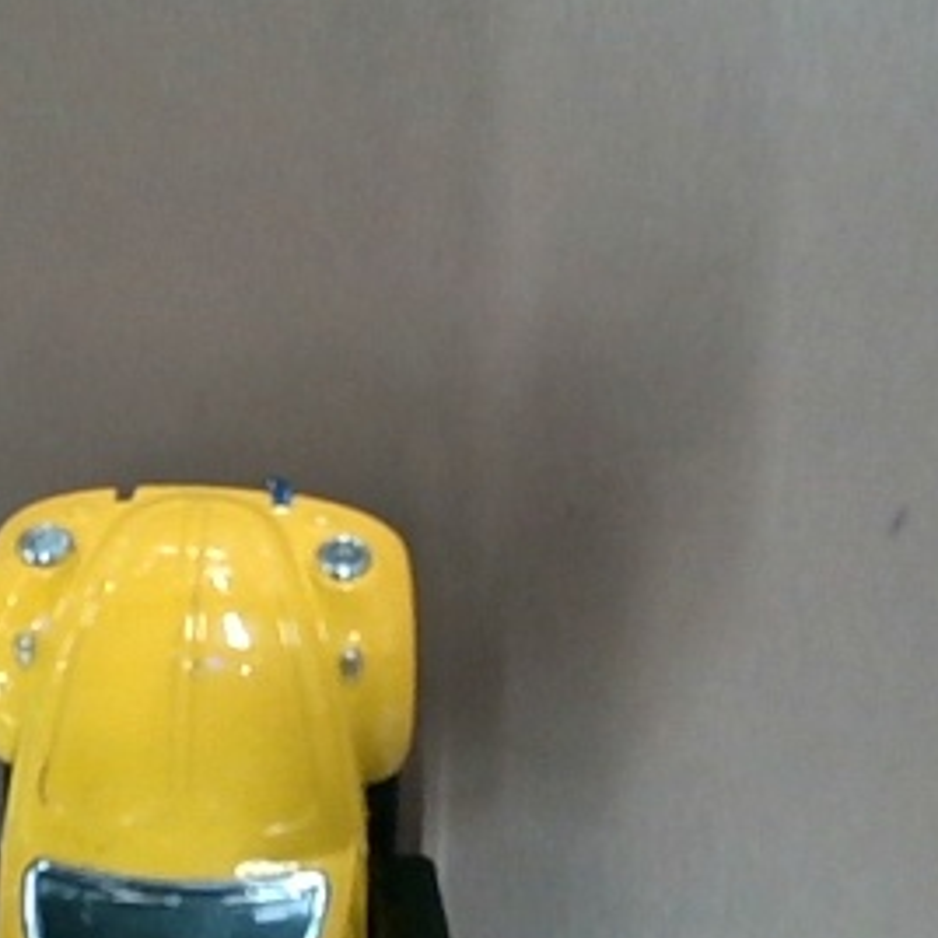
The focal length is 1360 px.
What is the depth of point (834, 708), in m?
0.145
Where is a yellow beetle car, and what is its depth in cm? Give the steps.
Pixel: (194, 652)
Endpoints: (1, 878), (365, 878)
Apparent size = 365 − 1 = 364 px
True size ≈ 3.5 cm
Distance = focal length × true size ÷ apparent size = 1360 × 3.5 ÷ 364 = 13.1 cm
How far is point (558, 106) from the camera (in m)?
0.140
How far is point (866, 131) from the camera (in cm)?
13.6
